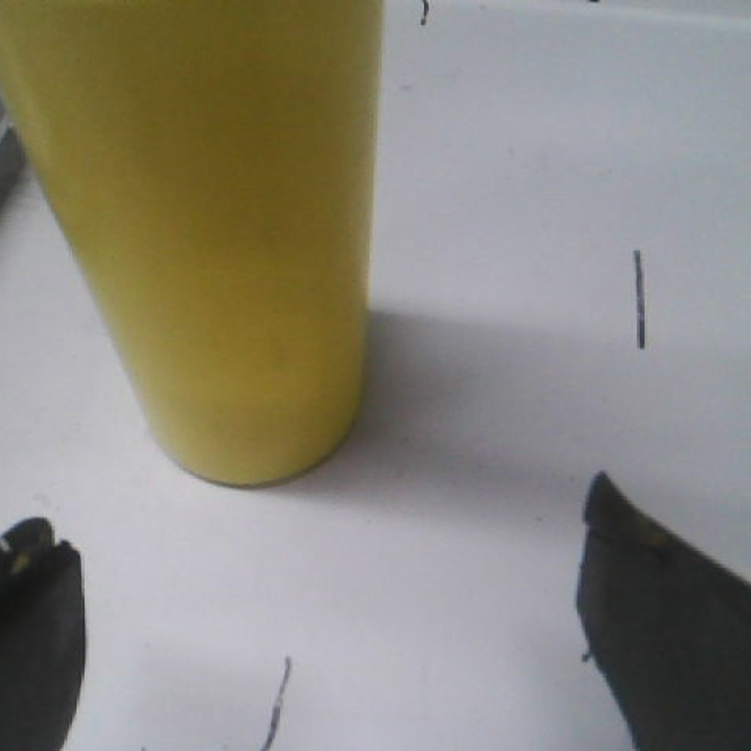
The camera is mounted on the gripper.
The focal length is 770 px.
claw alignment to the cup (metres; use signs: + is left and up): (+0.019, +0.062)
remaining stroke from fingertips to the cup (metres): 0.015
